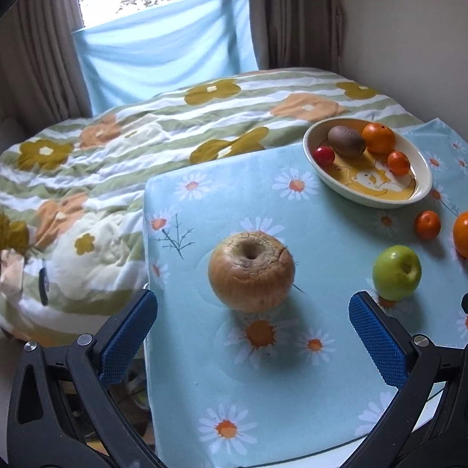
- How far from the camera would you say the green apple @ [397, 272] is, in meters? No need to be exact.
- Approximately 0.17 m
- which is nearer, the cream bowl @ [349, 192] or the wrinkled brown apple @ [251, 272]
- The wrinkled brown apple
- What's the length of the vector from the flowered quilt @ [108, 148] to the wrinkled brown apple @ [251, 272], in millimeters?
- Approximately 912 mm
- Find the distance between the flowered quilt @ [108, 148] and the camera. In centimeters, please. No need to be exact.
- Approximately 76 cm
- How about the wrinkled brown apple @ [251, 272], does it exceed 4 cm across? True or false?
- True
